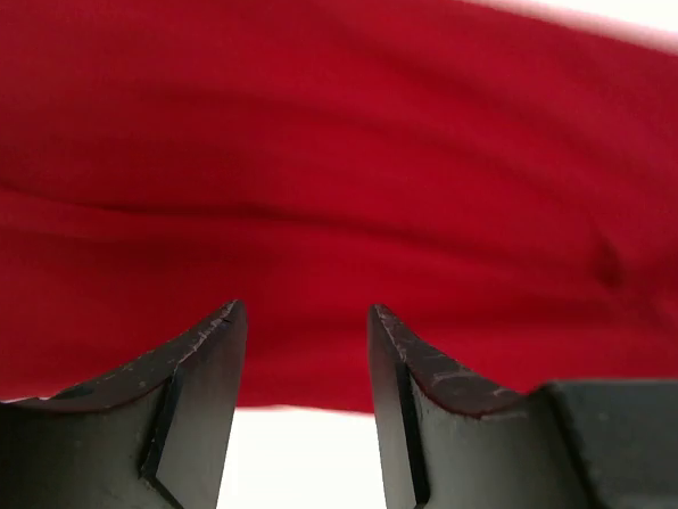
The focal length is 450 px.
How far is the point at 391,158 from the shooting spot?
0.237 meters

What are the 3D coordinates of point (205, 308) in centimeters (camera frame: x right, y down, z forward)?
(-7.0, 2.8, 23.2)

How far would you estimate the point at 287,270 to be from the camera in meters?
0.237

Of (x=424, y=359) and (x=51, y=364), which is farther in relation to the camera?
(x=51, y=364)

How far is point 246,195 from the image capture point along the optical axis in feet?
0.742

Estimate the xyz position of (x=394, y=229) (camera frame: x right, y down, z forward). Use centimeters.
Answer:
(2.9, -1.3, 24.3)

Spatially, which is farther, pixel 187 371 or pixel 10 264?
pixel 10 264

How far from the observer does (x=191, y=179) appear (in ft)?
0.722

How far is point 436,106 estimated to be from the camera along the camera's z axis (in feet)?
0.777

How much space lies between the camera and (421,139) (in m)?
0.238

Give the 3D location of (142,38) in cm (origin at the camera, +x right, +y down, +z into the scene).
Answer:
(-9.2, -10.2, 20.6)

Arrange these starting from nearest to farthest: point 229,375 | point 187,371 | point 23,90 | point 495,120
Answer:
point 187,371, point 229,375, point 23,90, point 495,120

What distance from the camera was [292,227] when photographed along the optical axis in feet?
0.765

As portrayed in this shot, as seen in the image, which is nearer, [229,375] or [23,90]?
[229,375]

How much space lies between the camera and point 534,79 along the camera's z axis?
244 millimetres

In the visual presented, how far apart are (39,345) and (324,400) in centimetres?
15.3

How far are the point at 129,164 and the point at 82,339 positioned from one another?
0.093 m

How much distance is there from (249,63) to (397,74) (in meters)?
0.075

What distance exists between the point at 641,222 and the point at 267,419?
246 mm

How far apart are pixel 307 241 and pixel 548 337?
0.511 ft

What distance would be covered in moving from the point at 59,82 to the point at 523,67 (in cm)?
23.3

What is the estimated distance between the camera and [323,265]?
0.240 m

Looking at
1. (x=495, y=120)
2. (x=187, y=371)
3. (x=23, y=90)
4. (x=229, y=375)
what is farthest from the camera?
(x=495, y=120)
